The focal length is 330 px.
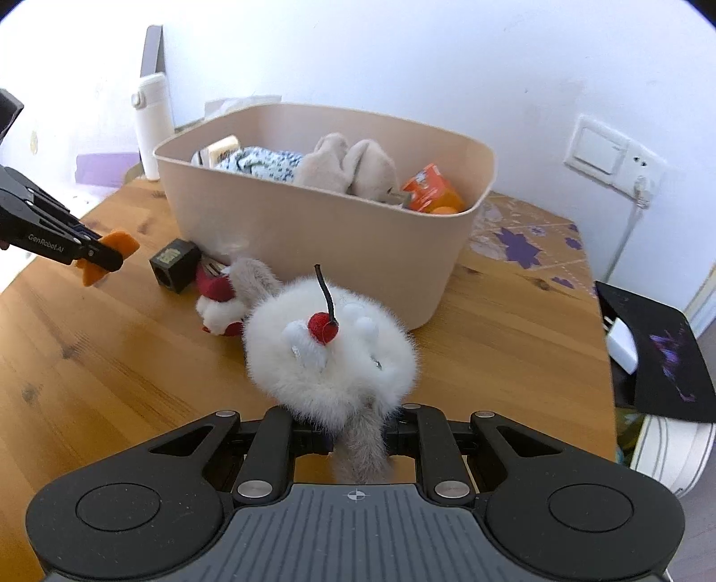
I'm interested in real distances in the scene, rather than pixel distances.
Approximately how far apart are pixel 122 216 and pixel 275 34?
374 mm

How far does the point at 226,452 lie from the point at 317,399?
3.0 centimetres

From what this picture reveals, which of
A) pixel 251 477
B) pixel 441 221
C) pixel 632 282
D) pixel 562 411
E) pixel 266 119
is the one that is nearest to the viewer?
pixel 251 477

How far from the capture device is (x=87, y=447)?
16.9cm

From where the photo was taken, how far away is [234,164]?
0.846 ft

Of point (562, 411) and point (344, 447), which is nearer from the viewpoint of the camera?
point (344, 447)

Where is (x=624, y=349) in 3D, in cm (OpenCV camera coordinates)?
(32.8, 4.2, 31.4)

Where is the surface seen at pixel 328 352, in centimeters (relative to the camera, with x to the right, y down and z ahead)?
(-0.9, 1.1, 9.8)

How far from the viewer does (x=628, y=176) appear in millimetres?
348

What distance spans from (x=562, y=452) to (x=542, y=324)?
0.832 ft

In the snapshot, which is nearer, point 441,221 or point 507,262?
point 441,221

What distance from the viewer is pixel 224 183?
0.664 ft

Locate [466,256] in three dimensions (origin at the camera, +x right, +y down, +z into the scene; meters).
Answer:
(0.114, -0.063, 0.341)

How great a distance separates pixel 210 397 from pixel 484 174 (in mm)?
293

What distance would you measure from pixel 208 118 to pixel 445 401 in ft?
1.462

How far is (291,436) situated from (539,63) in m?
0.511

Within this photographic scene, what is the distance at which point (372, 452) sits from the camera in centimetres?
9.4

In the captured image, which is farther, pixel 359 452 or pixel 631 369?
pixel 631 369

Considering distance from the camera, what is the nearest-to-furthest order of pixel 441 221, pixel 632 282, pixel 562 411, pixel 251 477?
pixel 251 477 → pixel 441 221 → pixel 562 411 → pixel 632 282

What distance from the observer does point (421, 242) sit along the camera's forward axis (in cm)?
18.4

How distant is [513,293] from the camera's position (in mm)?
308

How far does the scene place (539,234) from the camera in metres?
0.395

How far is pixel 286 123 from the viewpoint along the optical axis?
35.1 cm
